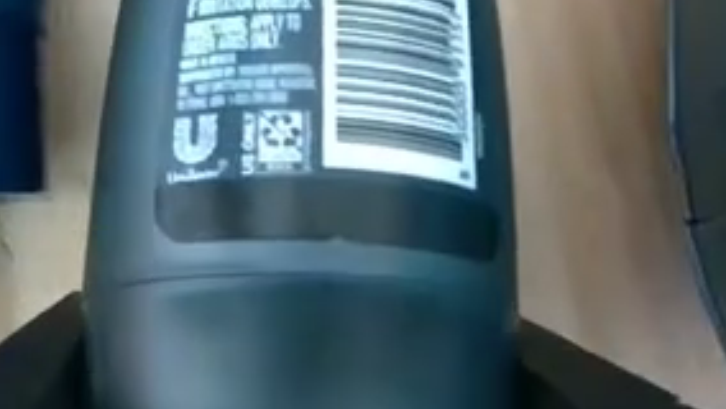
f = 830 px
Weighing point <704, 366> against point <282, 177> for camera distance, the nearer is point <282, 177>.
When point <341, 325> and point <509, 44> are compared by distance to the camera, the closer is point <341, 325>.
Between point <509, 44> and point <341, 325>, the distance is 0.072 metres.
